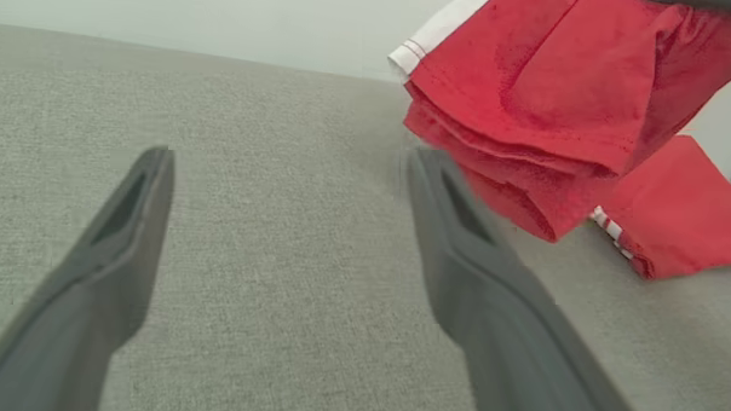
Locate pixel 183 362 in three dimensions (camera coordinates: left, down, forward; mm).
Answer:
(72, 62, 230)

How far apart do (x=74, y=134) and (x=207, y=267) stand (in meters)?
0.115

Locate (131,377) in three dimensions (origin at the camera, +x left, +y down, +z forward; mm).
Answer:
(88, 65, 217)

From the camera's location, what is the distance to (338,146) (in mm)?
399

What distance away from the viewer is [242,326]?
0.254 m

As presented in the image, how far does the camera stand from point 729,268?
485 millimetres

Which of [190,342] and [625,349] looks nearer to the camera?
[190,342]

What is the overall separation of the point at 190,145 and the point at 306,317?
129 millimetres

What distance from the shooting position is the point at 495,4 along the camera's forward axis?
33.1 centimetres

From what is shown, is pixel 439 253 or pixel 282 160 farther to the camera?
pixel 282 160

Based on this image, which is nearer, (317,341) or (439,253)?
(439,253)

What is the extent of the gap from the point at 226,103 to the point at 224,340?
7.68 inches

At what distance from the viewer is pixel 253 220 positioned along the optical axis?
306 mm

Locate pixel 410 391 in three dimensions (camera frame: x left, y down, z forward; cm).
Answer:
(-1.9, 8.1, 26.8)

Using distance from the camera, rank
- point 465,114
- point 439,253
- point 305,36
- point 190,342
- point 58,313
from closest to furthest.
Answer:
point 58,313, point 439,253, point 190,342, point 465,114, point 305,36

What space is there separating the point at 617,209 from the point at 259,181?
274mm

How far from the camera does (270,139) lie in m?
0.373

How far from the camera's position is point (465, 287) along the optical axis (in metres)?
0.084

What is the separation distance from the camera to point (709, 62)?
314mm

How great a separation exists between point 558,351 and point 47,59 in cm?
38.1

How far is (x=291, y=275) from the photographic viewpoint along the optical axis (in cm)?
28.8

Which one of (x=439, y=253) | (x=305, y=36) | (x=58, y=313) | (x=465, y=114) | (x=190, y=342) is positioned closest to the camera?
(x=58, y=313)

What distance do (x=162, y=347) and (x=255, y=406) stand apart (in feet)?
0.143
